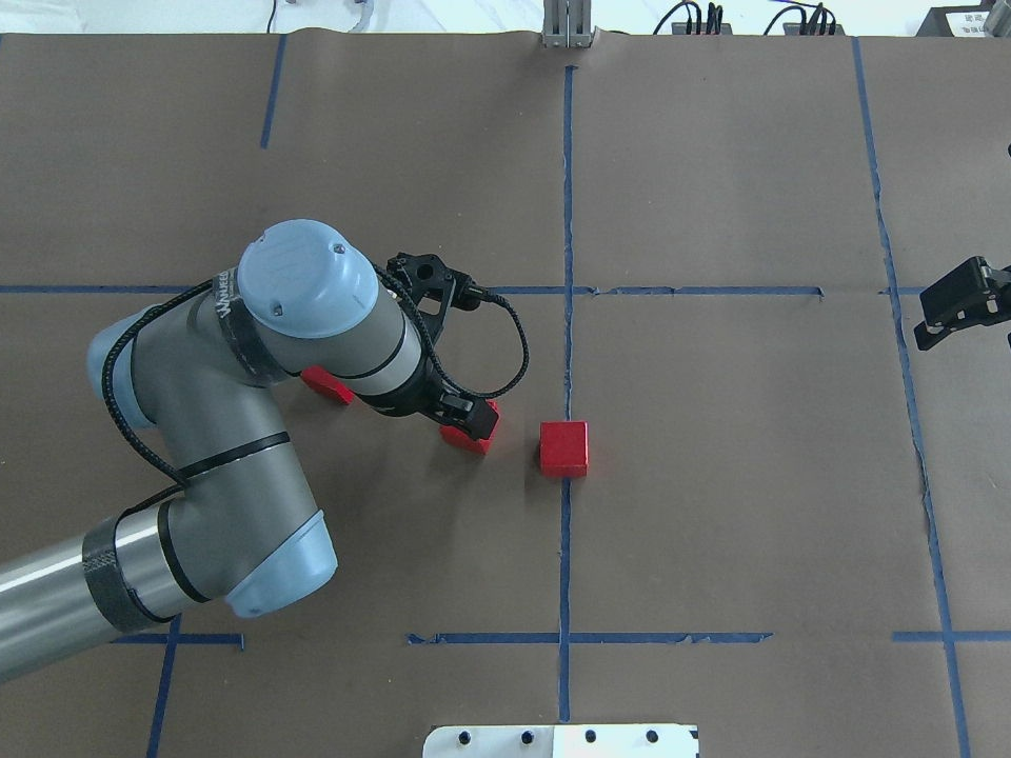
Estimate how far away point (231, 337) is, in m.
0.479
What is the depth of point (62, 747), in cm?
71.3
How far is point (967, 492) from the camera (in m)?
0.815
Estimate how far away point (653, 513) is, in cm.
80.2
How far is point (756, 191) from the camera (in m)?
0.946
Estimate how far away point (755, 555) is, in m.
0.789
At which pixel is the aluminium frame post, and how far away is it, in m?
(566, 23), 0.990 m
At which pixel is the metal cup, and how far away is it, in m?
(1006, 18), 1.078 m
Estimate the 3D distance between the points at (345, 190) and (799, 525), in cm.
68.8
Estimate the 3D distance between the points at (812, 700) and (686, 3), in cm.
99.9
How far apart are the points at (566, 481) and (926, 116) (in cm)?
69.1
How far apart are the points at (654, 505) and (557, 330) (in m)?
0.236
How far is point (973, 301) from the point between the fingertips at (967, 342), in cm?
10.1
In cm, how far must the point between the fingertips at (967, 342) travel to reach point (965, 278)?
11.3
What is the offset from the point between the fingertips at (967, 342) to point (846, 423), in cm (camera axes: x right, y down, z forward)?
-2.5, 8.2, 21.9
